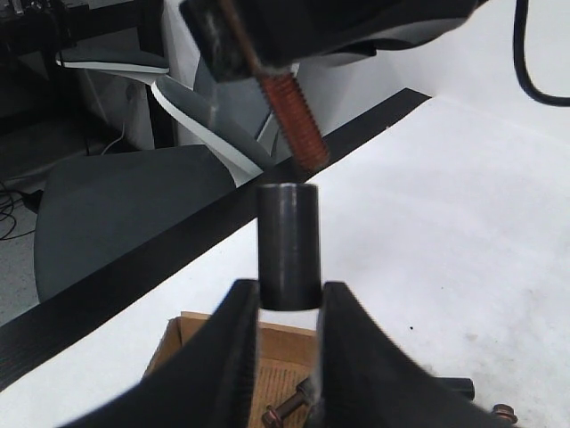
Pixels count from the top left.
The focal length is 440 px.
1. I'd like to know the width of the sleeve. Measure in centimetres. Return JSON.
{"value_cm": 1.7}
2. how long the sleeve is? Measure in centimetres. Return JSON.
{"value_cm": 3.3}
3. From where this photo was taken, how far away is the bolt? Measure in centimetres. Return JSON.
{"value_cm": 10.7}
